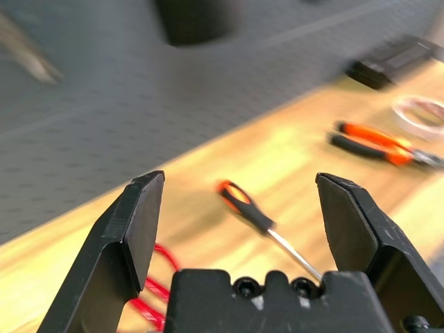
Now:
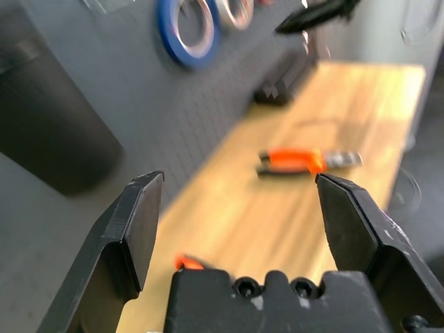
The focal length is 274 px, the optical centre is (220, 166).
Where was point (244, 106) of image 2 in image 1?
[336, 71]
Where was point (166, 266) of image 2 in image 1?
[206, 186]
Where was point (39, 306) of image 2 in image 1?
[83, 162]
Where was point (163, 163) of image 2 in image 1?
[243, 84]
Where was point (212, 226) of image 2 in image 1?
[265, 167]
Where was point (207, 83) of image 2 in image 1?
[320, 23]
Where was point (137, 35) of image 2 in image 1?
out of view
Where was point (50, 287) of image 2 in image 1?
[99, 149]
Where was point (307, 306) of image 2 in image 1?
on the gripper
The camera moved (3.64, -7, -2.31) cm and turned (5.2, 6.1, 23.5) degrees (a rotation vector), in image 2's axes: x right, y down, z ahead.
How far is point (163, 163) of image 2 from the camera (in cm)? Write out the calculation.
In image 1: (243, 84)
Lens distortion: small
With the camera's turn undone = (243, 84) rotated by (-5.2, -6.1, -23.5) degrees = (185, 113)
Parallax in y = 113 − 163 = -50 px
Pixels from centre = 113 − 166 = -53 px
Depth = (focal length × move down − pixels from centre × move ahead) ÷ parallax = (274 × (-7) − (-53) × (-2.31)) ÷ (-50) = (-1918 − 122.43) ÷ (-50) = -2040.43 ÷ (-50) = 40.8 cm
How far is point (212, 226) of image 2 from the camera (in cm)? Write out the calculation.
In image 1: (265, 167)
Lens distortion: small
With the camera's turn undone = (265, 167) rotated by (-5.2, -6.1, -23.5) degrees = (238, 179)
Parallax in y = 179 − 226 = -47 px
Pixels from centre = 179 − 166 = 13 px
Depth = (focal length × move down − pixels from centre × move ahead) ÷ parallax = (274 × (-7) − 13 × (-2.31)) ÷ (-47) = (-1918 − (-30.03)) ÷ (-47) = -1887.97 ÷ (-47) = 40.2 cm
